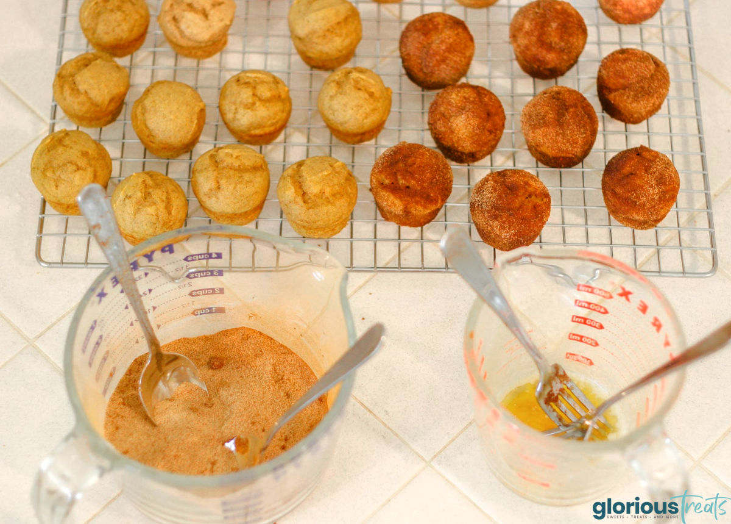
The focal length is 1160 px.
**Question:** Is distance camera to the metal fork at (549,376) smaller than 1200 millimetres? True or false?
**Answer:** True.

**Question:** Give me the range from the camera to the plain mini muffin at (69,168). In mm, please. No need to be exact. Don't use digits.
**Answer:** Seven hundred eighteen millimetres.

**Question:** hey which is further back, the metal spoon at (116,254) or the cinnamon sugar coated muffin at (410,183)
**Answer:** The cinnamon sugar coated muffin.

**Question:** What's the depth of the spot at (536,210) in this frame (mm)? No need to be exact. Don't use digits.
**Answer:** Seven hundred seventeen millimetres.

**Question:** depth of the melted butter at (537,416)
In mm, please. No need to be exact. Don't use digits.
**Answer:** Six hundred seventy-six millimetres.

